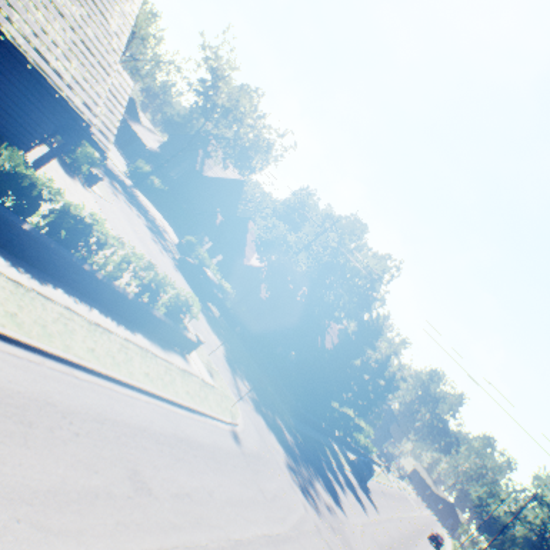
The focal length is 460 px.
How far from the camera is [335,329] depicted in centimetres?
5098

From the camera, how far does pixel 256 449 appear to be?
2046 cm

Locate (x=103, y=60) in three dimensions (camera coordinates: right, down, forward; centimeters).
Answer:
(-558, -709, 1475)

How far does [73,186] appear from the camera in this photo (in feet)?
80.2

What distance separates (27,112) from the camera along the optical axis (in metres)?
13.2

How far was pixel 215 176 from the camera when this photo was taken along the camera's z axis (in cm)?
6190

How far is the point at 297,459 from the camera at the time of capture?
26.4 meters

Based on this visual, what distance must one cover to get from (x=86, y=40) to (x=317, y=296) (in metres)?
27.2

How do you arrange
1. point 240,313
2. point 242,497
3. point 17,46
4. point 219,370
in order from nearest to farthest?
point 17,46
point 242,497
point 219,370
point 240,313

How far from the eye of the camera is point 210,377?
21.6 metres

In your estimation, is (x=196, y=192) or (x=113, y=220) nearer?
(x=113, y=220)

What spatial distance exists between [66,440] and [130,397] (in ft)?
12.3

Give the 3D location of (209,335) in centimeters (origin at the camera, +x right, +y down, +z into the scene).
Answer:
(-377, 337, 2878)

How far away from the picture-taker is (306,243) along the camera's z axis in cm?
3988

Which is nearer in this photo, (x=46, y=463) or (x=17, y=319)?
(x=46, y=463)

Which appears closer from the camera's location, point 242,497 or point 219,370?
point 242,497

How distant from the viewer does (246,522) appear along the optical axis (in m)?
14.3

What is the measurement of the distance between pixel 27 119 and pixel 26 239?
3.64m

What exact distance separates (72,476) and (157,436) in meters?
4.21

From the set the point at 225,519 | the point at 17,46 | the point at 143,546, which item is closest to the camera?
the point at 143,546

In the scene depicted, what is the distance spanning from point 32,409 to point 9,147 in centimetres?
657

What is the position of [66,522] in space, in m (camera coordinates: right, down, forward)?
(-3.14, 3.71, 8.04)

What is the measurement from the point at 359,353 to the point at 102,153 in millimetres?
26917
